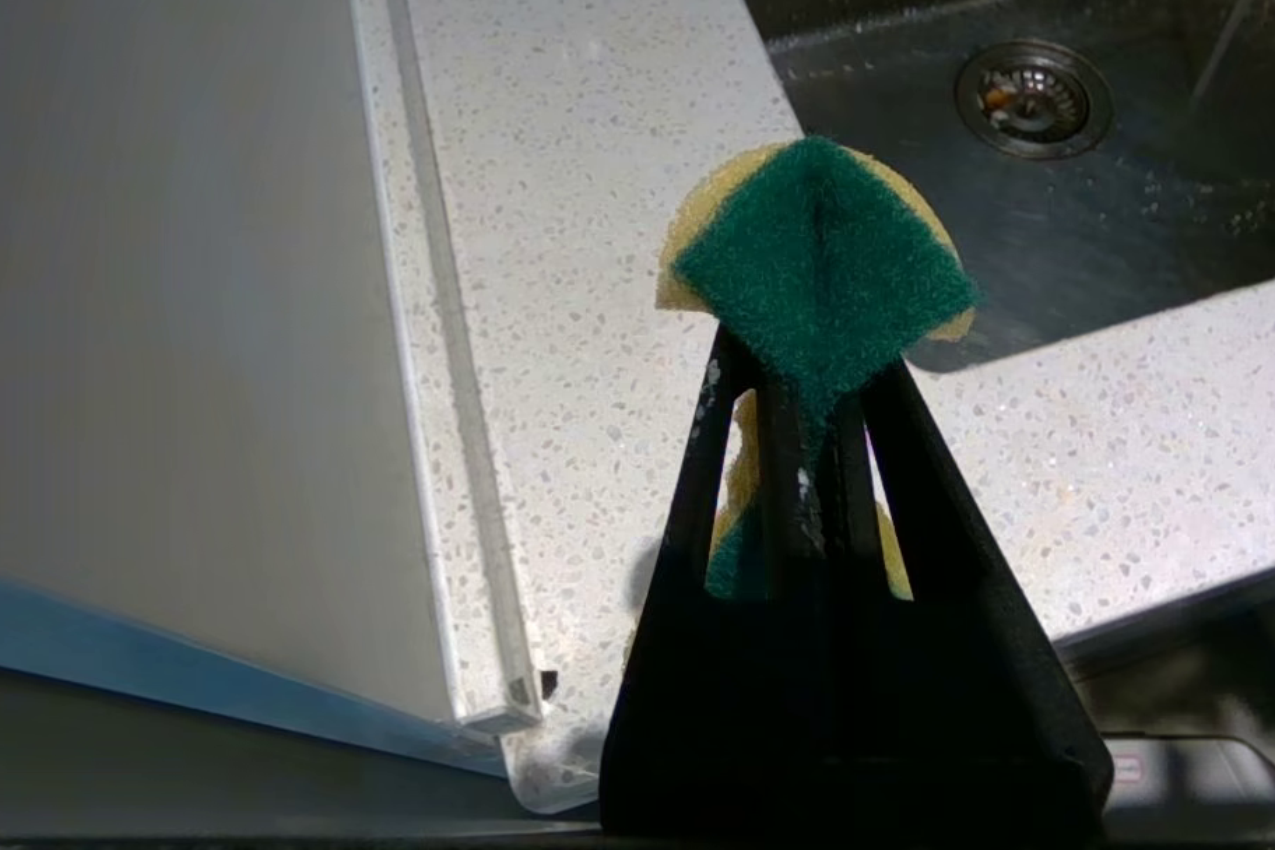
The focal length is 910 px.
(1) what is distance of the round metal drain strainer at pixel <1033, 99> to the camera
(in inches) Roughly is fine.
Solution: About 27 inches
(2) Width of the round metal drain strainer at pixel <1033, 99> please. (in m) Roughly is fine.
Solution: About 0.12 meters
